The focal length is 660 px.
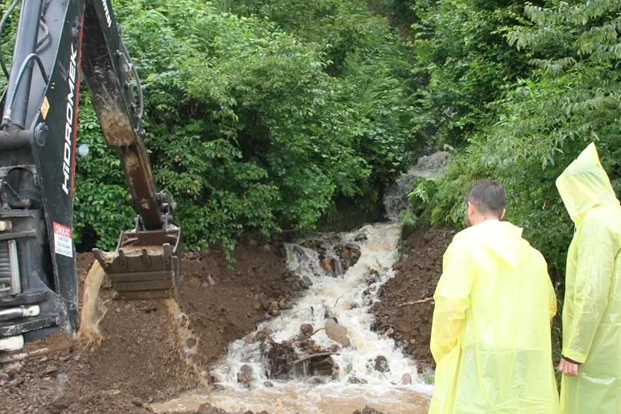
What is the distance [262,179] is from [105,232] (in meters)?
2.47

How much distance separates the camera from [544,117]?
19.5ft

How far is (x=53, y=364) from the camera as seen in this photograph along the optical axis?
6.10 m

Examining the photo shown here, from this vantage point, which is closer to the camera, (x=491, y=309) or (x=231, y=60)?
(x=491, y=309)

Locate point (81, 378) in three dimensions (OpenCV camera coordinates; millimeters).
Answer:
(-2067, 1562, 6069)

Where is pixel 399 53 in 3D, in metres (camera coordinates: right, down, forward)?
(2.16, -3.69, 15.83)

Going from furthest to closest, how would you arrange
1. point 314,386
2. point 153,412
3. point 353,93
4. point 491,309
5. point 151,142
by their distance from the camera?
point 353,93, point 151,142, point 314,386, point 153,412, point 491,309

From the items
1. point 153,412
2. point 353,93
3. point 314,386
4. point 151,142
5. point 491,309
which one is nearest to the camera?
point 491,309

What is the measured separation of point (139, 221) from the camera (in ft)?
20.3

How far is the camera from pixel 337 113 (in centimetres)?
1025

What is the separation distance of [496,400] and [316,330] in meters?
5.34

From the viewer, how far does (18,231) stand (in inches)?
121

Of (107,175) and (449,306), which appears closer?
(449,306)

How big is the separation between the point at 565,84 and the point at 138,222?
4369 millimetres

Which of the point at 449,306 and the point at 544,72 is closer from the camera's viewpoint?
the point at 449,306

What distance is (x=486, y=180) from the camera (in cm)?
324

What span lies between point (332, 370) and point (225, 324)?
5.08 ft

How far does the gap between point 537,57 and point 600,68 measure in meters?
4.42

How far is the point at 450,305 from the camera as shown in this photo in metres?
3.05

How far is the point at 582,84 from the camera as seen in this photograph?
587cm

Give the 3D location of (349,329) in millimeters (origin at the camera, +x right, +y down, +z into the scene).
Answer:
(502, 1543, 8257)

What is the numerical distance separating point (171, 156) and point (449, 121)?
5.00m

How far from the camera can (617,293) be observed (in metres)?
3.19
